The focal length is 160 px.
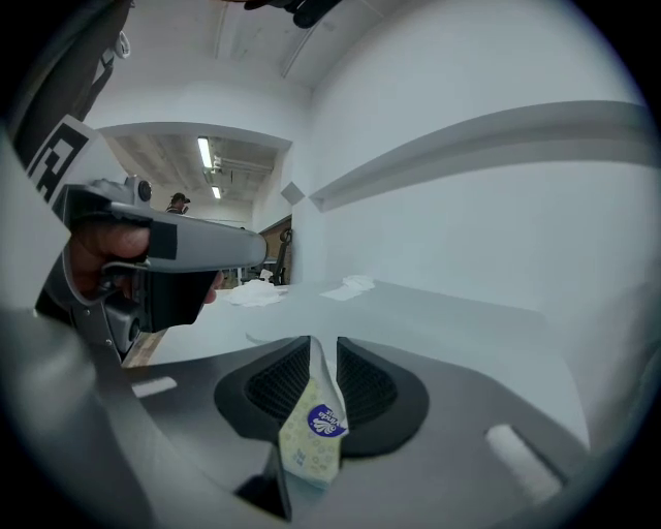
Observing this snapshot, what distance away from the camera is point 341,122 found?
102.4 cm

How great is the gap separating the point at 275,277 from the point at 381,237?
1245 millimetres

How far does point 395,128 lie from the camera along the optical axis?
0.653 meters

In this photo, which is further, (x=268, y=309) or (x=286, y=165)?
(x=286, y=165)

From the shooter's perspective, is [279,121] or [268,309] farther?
[279,121]

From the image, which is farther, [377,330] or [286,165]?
[286,165]

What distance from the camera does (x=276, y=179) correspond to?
2.923m

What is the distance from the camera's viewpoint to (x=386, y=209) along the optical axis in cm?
94.0

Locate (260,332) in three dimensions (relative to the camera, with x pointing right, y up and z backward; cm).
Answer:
(-17.5, -17.7, -35.6)

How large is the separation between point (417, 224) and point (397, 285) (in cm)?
36.6

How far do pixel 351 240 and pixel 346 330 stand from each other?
92.7 cm

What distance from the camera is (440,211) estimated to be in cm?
66.3

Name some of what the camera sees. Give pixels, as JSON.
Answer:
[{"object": "pack", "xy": [314, 434]}]

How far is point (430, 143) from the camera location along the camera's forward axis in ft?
1.878

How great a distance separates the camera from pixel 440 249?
0.676m

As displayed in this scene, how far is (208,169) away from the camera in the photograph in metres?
2.862

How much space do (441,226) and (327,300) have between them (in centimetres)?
64.9

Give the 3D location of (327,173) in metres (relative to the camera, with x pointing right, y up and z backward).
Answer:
(-0.018, 0.746, -1.206)
